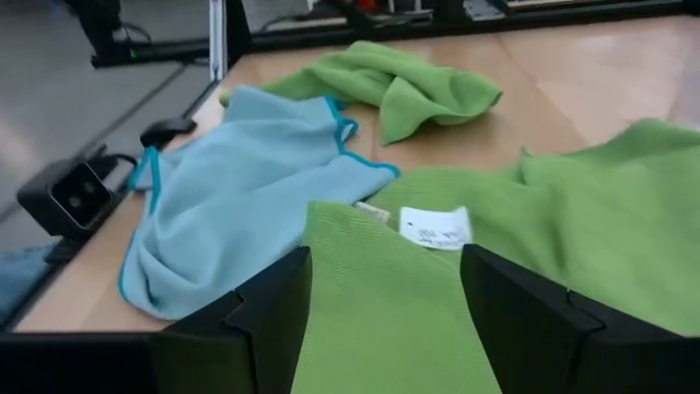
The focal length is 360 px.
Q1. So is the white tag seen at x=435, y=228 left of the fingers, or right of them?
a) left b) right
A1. b)

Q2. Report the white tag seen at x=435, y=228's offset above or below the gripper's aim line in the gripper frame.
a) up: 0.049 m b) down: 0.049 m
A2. b)

